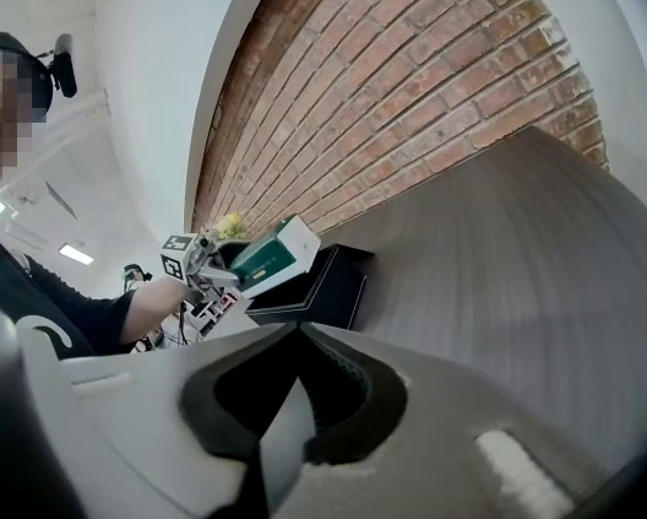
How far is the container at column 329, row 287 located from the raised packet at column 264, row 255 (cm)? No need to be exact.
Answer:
About 10 centimeters apart.
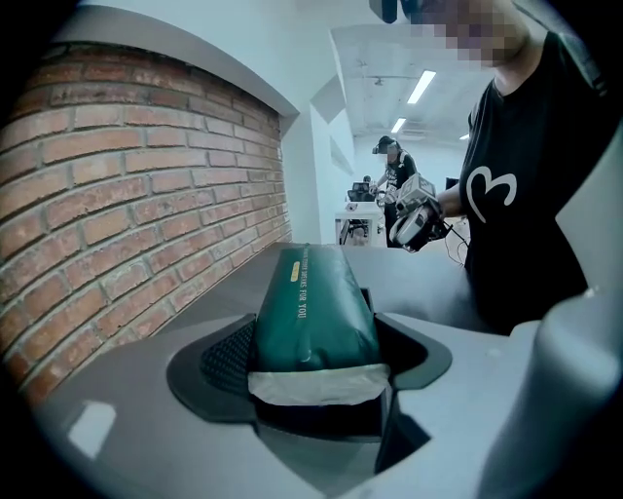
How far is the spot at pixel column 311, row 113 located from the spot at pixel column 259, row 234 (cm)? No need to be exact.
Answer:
About 70 centimeters apart.
